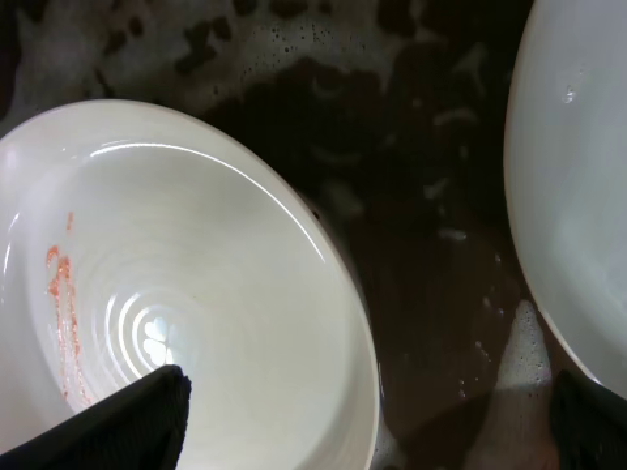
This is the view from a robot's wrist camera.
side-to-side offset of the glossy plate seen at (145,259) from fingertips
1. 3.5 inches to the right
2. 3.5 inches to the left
2
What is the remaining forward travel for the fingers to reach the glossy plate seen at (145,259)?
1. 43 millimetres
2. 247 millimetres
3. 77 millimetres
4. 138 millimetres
3
